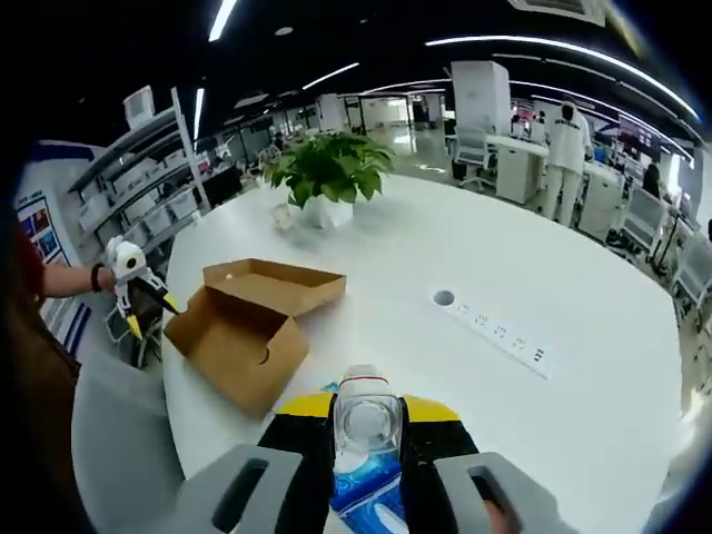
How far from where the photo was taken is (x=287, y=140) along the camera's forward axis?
4.946 m

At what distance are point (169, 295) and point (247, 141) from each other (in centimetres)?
612.6

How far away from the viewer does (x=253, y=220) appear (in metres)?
0.933

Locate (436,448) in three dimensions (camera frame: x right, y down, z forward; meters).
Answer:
(0.023, 0.053, 0.062)

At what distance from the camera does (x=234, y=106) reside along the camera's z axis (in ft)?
12.196

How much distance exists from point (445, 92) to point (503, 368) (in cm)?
593.8

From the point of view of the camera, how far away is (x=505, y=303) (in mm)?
406

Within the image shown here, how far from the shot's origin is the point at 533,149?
1958mm

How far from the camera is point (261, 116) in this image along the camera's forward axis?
4254mm

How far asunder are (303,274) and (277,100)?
632.1cm

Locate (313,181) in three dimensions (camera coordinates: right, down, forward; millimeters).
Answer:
(-145, -276, 561)

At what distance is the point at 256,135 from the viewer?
4.482 metres

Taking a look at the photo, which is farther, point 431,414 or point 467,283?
point 467,283

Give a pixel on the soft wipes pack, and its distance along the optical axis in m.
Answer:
[362, 490], 0.180 m

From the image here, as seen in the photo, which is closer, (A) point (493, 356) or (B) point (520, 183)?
(A) point (493, 356)

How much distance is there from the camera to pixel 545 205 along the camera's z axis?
6.307 ft

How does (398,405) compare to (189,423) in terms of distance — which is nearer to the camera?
(398,405)

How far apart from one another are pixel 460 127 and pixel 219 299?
131.28 inches
